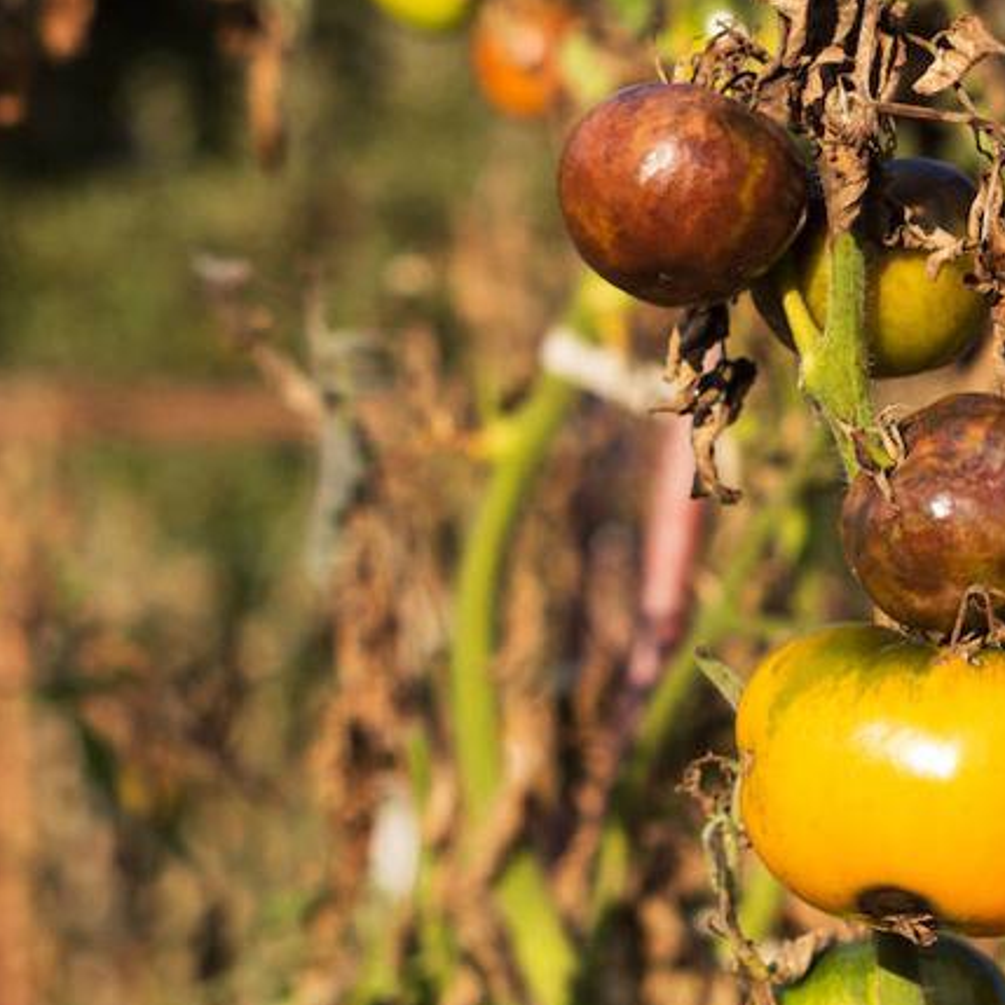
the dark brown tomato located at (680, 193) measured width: 0.041 meters.
